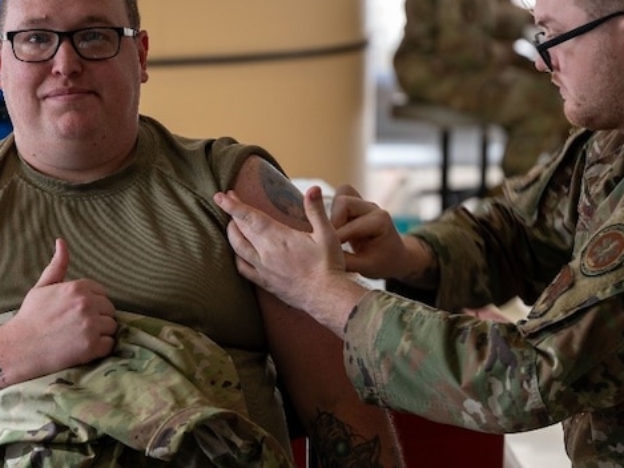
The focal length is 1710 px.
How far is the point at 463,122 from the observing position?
6.45 meters

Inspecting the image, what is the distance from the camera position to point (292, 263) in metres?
1.92

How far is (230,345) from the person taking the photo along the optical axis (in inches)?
80.8

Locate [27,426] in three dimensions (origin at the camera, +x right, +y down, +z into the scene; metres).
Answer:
(-0.31, 0.21, 1.88)

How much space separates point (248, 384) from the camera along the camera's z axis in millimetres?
2041

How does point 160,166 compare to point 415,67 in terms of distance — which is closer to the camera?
point 160,166

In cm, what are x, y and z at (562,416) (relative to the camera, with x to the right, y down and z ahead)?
(25, 18, 172)

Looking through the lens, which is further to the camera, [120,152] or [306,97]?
[306,97]

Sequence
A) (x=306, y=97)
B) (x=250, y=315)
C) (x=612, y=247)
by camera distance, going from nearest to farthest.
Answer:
(x=612, y=247) → (x=250, y=315) → (x=306, y=97)

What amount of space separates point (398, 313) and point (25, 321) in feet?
1.43

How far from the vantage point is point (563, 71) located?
71.8 inches

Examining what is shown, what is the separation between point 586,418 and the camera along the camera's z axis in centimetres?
189

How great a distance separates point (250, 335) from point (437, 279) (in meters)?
0.26

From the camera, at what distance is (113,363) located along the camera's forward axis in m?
1.91

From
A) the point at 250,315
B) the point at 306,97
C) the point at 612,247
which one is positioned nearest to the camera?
the point at 612,247

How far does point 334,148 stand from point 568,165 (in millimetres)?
4046

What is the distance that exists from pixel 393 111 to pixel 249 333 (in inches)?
179

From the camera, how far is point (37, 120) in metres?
2.10

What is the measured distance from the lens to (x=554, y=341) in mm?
1682

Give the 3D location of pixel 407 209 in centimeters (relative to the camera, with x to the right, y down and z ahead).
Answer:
(39, -10, 691)

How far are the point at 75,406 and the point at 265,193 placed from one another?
41 centimetres

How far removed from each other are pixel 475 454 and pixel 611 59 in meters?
0.99

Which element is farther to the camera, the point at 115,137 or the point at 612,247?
the point at 115,137
